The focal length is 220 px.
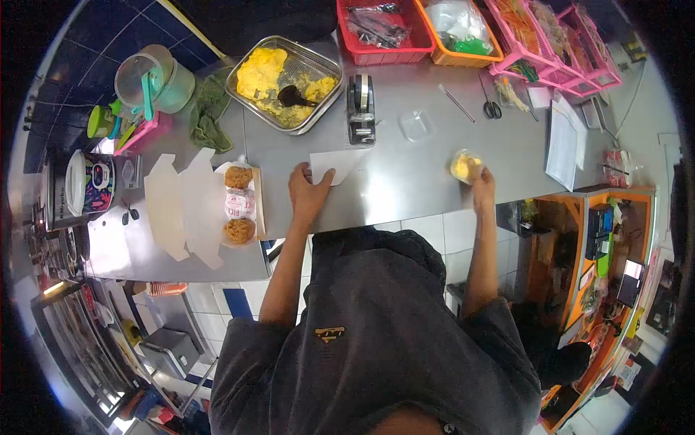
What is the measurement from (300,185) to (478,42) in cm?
60.1

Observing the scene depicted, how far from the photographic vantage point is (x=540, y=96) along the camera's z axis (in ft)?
1.586

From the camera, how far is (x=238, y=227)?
49.1 centimetres

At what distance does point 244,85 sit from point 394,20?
0.466 metres

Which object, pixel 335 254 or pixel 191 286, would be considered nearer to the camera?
pixel 335 254

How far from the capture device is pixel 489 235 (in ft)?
1.383

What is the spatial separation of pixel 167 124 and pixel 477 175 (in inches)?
38.39

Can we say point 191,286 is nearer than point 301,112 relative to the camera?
No

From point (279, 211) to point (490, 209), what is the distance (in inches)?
20.05

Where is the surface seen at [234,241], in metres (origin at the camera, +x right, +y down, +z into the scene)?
(-0.280, 0.063, 0.494)

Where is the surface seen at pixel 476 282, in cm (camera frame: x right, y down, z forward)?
(26.0, 13.5, 38.6)

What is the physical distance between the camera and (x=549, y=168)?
1.656ft

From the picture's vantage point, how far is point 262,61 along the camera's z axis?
0.458 metres

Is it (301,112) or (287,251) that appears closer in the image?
(287,251)

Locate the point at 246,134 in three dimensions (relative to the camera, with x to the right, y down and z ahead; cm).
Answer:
(-27.3, -21.7, 52.3)

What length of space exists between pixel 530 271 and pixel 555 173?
1047mm

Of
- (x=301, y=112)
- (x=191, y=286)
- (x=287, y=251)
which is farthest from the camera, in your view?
(x=191, y=286)

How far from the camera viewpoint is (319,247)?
637 millimetres

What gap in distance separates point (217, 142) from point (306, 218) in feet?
1.164

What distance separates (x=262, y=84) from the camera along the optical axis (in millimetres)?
487

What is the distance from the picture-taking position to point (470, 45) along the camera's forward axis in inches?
15.13

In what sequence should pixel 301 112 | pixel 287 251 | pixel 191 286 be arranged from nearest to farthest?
pixel 287 251
pixel 301 112
pixel 191 286

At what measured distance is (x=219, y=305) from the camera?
145.5 centimetres
